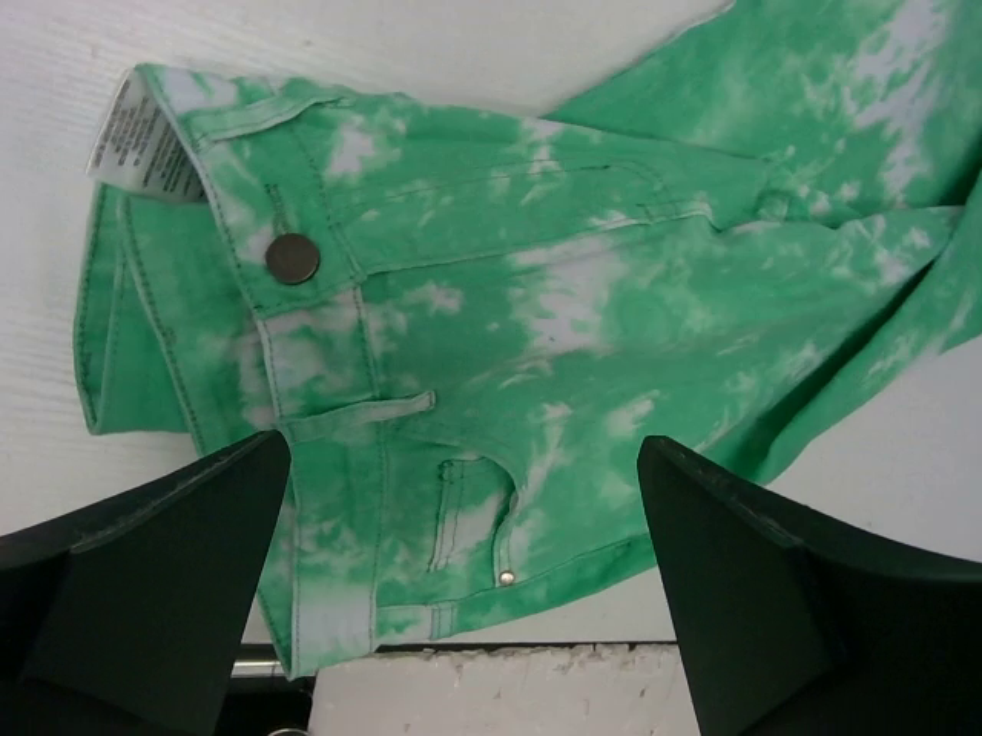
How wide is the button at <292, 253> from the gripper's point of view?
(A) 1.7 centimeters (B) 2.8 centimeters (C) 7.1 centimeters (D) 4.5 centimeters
A
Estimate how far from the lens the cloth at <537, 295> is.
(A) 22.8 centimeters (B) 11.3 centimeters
A
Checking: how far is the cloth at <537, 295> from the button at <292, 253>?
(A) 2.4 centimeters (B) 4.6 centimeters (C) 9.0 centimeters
C
